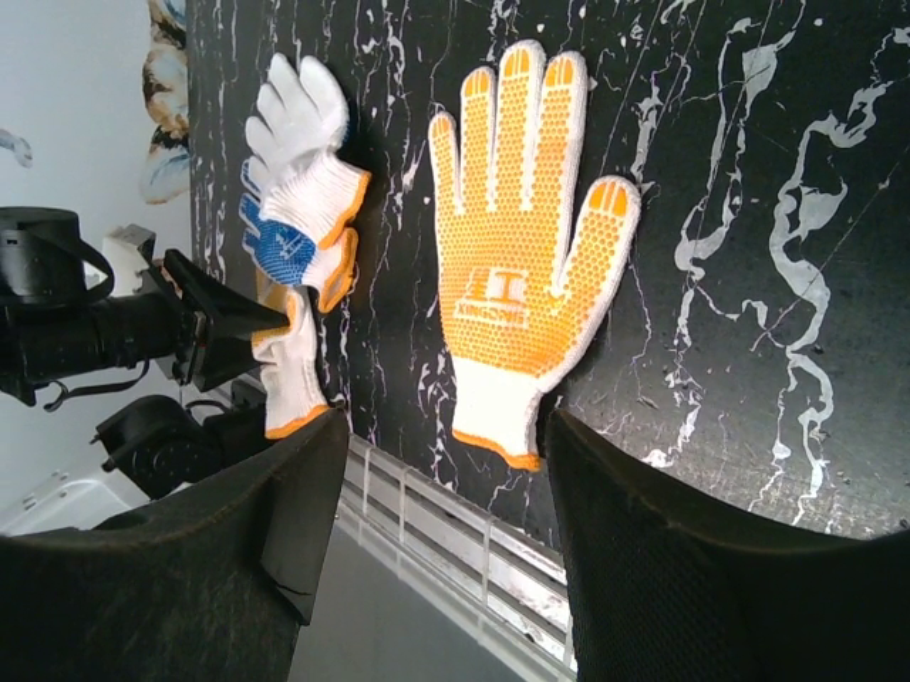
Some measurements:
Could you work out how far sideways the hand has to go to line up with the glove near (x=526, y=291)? It's 0.042 metres to the right.
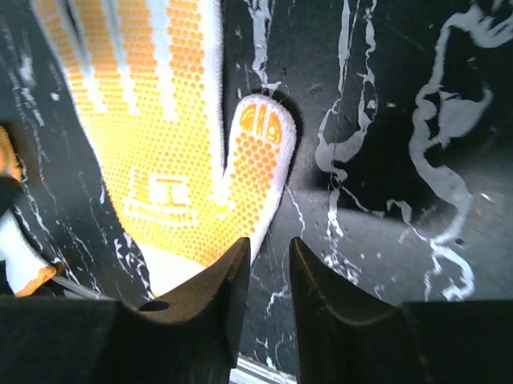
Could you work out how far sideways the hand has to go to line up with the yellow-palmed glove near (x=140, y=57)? It's 0.063 metres to the left.
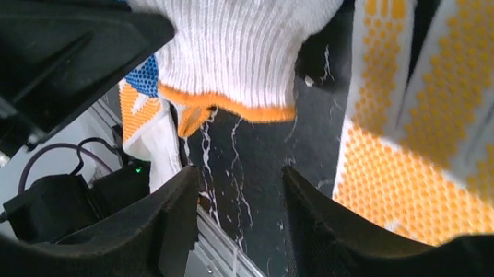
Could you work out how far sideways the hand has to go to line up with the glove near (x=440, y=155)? It's 0.073 metres to the right.
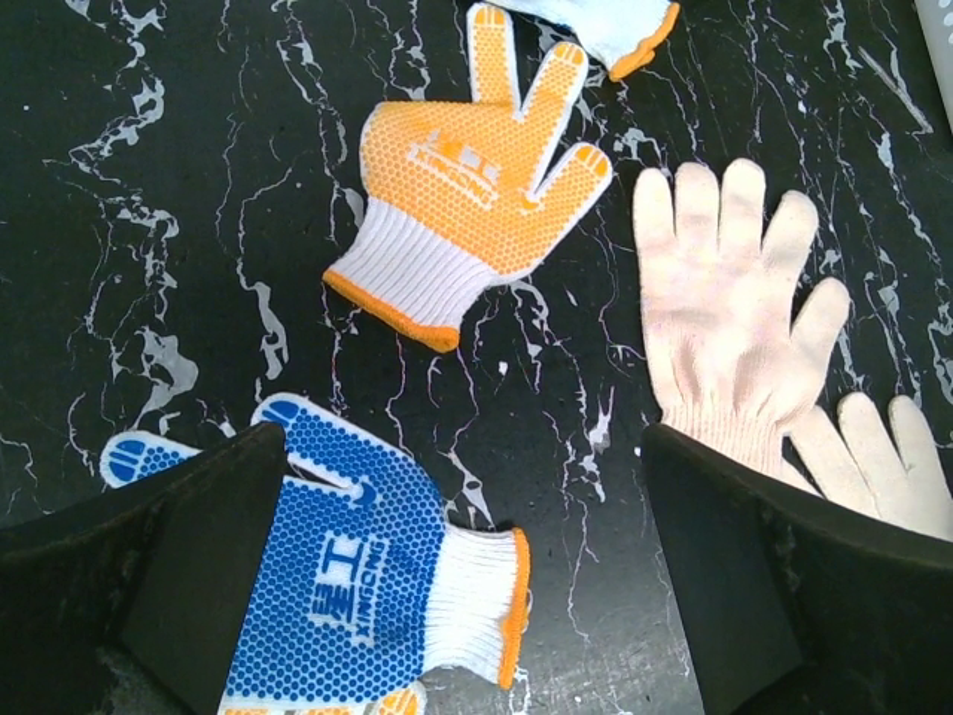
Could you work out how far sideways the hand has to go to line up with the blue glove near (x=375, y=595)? It's 0.042 metres to the left.
